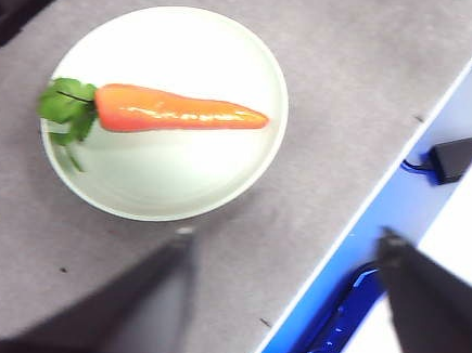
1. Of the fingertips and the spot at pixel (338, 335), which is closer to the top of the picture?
The fingertips
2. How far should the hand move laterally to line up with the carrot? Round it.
3 inches to the left
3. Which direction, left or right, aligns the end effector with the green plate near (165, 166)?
Left
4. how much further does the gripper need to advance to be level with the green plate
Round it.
10 inches
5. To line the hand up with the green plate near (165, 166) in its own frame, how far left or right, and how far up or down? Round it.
4 inches to the left, then 4 inches down
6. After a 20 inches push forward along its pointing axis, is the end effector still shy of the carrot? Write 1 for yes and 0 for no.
0
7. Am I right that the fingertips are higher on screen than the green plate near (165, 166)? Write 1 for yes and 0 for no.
0
